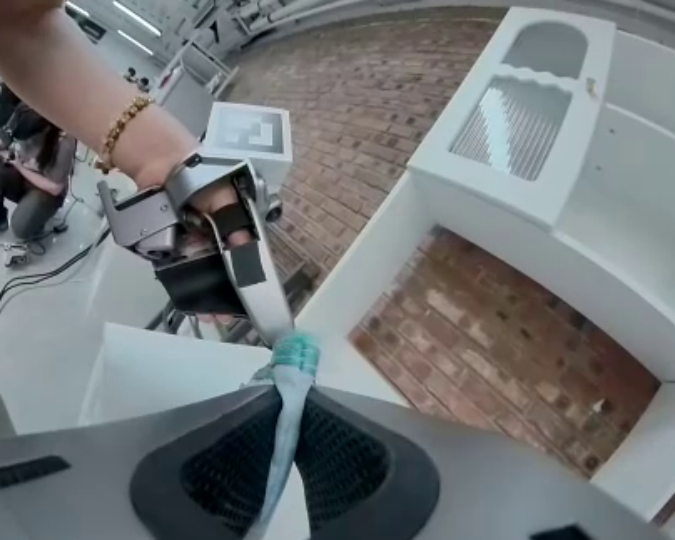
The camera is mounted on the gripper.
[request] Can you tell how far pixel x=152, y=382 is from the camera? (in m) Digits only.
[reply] 0.268
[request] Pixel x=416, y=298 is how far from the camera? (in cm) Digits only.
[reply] 73.9
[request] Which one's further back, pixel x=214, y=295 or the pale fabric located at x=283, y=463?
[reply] pixel x=214, y=295
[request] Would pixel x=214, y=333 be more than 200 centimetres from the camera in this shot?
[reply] No.
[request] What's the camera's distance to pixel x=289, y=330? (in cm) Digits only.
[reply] 16.0
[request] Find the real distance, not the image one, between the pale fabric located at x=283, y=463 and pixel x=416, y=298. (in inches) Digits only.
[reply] 27.5
